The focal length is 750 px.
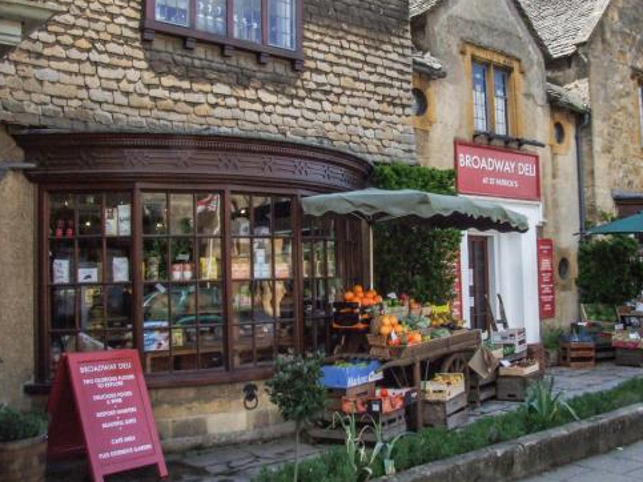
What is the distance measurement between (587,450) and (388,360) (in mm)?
2115

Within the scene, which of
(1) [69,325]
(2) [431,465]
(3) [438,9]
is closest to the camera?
(2) [431,465]

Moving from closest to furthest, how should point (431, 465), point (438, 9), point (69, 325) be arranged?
point (431, 465) → point (69, 325) → point (438, 9)

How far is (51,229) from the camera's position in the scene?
7.60 meters

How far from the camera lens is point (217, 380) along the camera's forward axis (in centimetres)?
781

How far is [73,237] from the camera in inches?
300

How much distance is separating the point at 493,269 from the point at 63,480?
341 inches

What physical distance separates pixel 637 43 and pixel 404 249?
938 centimetres

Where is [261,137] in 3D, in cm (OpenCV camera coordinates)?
(-64, -110, 802)

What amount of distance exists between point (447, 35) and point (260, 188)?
217 inches

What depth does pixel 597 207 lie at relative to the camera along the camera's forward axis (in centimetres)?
1466

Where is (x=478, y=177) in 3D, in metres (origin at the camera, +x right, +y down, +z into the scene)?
(2.62, -1.05, 12.31)

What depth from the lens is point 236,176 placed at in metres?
7.94

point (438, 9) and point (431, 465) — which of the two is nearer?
point (431, 465)

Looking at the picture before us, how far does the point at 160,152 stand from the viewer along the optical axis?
7.61 m

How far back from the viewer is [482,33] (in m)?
12.6

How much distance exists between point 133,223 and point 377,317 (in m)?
2.70

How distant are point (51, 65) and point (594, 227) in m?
10.7

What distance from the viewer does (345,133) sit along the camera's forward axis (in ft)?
32.4

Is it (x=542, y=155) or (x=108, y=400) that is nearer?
(x=108, y=400)

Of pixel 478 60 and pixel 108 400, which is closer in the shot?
pixel 108 400

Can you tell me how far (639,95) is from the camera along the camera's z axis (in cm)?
1633

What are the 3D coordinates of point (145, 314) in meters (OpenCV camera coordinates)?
(-1.77, 0.74, 7.69)
